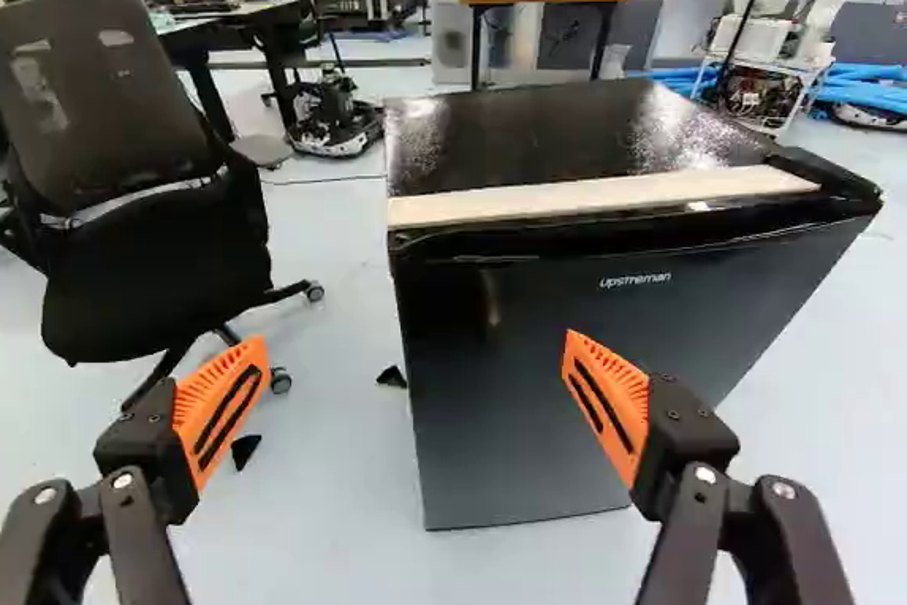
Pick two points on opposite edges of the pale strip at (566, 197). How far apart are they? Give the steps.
Physical size ≈ 41.7 cm
Edges: (388, 214), (798, 177)
Apparent size = √((798 − 388)² + (214 − 177)²) = 412 px
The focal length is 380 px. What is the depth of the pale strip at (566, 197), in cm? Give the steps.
Depth = focal length × physical size ÷ apparent size = 380 × 41.7 ÷ 412 = 38.5 cm
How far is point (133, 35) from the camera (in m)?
0.748
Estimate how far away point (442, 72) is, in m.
3.369
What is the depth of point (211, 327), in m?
0.822
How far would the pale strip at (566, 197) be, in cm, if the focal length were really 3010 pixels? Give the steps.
Depth = focal length × physical size ÷ apparent size = 3010 × 41.7 ÷ 412 = 304.7 cm
